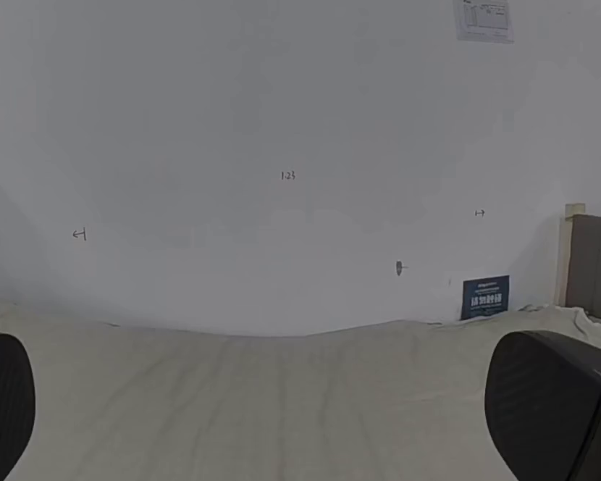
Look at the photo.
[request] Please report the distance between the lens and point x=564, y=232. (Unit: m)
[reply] 1.252
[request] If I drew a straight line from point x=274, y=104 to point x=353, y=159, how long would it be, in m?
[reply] 0.286
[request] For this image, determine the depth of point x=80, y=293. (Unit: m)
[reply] 1.194
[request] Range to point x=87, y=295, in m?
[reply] 1.196
